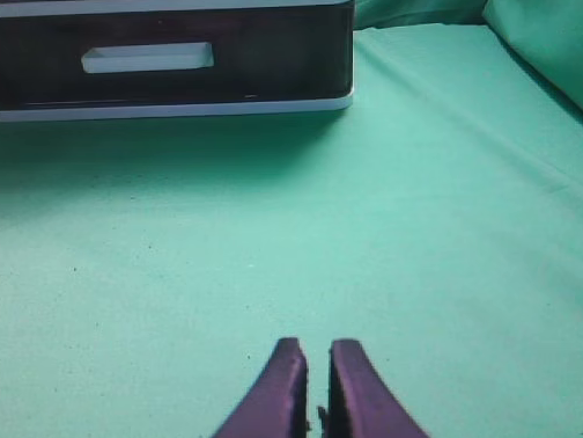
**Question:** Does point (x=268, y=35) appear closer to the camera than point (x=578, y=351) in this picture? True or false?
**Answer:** false

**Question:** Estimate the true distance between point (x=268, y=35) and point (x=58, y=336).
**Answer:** Best guess: 10.8 inches.

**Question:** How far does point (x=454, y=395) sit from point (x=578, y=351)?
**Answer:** Around 2.6 inches, point to point.

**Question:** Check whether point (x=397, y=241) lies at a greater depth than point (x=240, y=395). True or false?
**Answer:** true

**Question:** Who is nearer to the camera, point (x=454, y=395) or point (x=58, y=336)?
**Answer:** Point (x=454, y=395), by the look of it.

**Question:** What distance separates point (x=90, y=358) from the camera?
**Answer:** Around 11.4 inches.

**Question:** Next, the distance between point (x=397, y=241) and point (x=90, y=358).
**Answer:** Around 7.1 inches, point to point.

